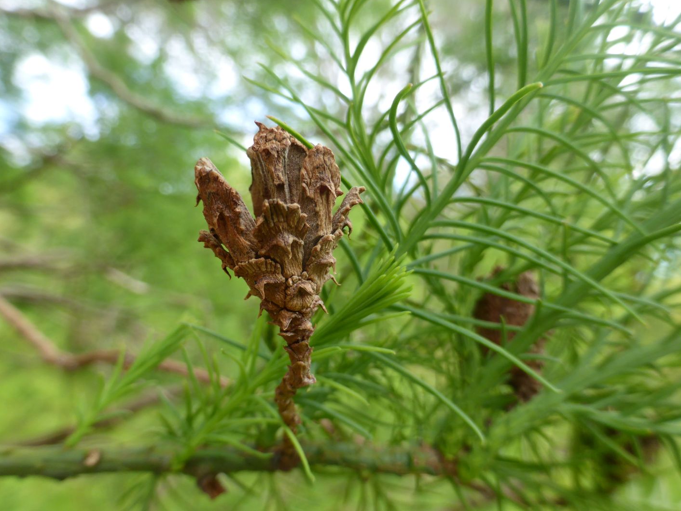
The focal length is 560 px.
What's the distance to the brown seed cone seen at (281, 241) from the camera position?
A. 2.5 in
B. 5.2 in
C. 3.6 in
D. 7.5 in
A. 2.5 in
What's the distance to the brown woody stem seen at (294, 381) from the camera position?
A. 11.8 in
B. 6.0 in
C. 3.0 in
C. 3.0 in
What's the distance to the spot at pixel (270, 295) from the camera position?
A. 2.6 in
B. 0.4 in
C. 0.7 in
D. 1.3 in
A. 2.6 in
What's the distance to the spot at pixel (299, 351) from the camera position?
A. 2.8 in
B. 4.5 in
A. 2.8 in
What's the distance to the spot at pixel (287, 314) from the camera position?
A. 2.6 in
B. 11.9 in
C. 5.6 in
A. 2.6 in
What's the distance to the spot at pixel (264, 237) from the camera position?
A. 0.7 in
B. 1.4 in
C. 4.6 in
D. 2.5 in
D. 2.5 in
